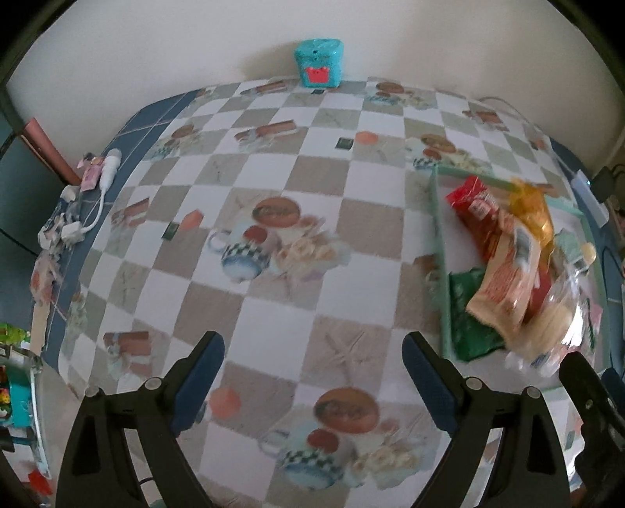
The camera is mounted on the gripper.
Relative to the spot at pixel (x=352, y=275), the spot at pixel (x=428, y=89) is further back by 11.4 cm.
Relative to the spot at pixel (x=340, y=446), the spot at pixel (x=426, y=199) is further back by 7.9 cm.
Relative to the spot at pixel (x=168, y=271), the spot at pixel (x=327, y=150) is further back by 4.1 cm.
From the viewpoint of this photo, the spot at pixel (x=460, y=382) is 6.7 cm away.
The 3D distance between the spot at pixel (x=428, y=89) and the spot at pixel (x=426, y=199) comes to 30.3 cm.
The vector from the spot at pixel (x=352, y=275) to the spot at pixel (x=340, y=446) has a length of 15.0 cm.
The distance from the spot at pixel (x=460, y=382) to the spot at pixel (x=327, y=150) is 28.4 cm.
